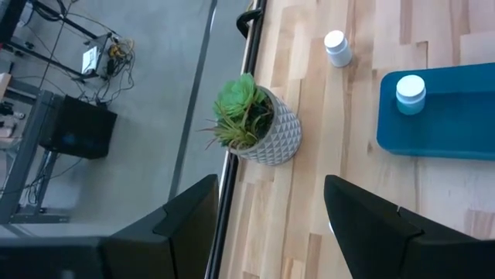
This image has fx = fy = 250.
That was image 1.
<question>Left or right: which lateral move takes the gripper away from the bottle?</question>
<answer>left</answer>
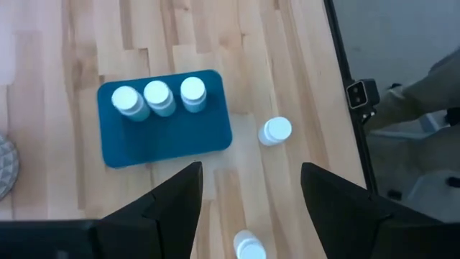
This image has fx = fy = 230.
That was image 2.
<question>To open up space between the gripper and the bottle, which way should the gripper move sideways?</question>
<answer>right</answer>
